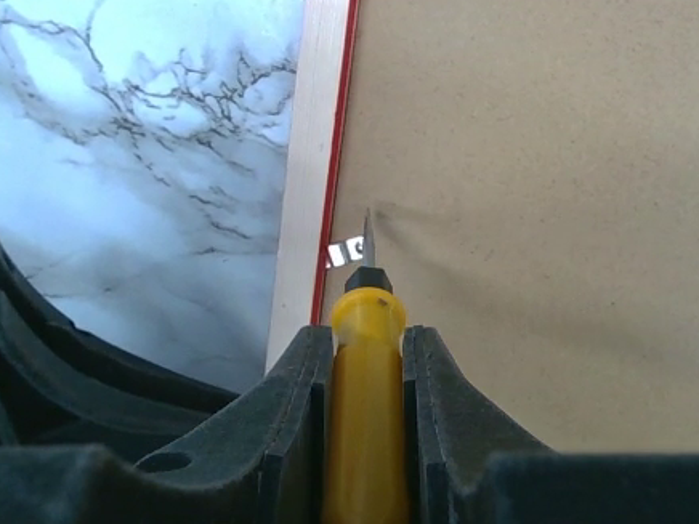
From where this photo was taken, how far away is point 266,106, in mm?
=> ~237 millimeters
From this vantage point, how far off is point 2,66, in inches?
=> ~10.6 inches
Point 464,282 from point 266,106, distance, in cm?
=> ~9.8 centimeters
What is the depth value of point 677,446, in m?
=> ~0.209 meters
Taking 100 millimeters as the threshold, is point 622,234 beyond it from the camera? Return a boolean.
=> True
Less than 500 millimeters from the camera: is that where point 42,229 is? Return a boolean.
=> True
